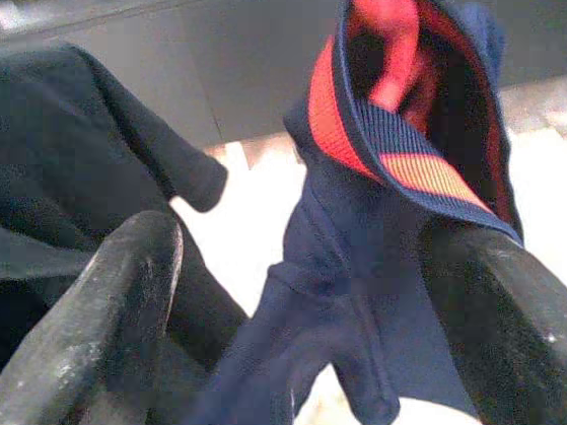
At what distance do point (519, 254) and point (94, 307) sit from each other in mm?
71

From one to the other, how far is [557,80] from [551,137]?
20.5 cm

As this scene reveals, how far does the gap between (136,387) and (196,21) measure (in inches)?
26.54

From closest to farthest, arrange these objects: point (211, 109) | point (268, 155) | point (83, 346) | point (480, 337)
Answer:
point (83, 346) < point (480, 337) < point (211, 109) < point (268, 155)

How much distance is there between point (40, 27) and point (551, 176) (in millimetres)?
1055

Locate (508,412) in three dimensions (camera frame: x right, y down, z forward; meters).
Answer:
(0.038, 0.033, 0.069)

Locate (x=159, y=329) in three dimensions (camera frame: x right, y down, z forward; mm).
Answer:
(-25, 24, 83)

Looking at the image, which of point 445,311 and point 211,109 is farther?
point 211,109

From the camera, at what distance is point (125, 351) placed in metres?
0.06

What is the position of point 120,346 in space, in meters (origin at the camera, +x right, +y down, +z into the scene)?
(-0.025, 0.021, 0.061)

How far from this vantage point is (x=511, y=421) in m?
0.07

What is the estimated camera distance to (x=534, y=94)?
1.08m

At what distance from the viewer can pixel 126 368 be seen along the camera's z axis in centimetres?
6.5

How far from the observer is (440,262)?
86 mm

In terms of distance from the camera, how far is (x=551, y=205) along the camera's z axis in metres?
0.90

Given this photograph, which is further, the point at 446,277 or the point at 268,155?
the point at 268,155

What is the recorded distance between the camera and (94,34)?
2.108 ft

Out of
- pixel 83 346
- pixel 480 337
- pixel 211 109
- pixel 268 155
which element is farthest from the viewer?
pixel 268 155

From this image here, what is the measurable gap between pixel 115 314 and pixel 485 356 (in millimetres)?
64

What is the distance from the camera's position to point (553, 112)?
3.383ft

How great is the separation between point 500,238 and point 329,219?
0.202ft

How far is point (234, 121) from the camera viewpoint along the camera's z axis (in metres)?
0.82
